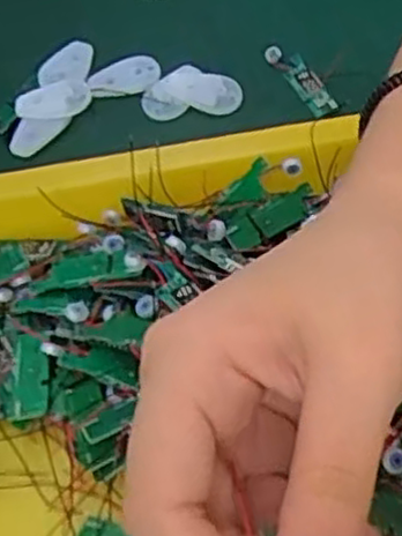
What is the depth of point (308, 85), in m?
0.40
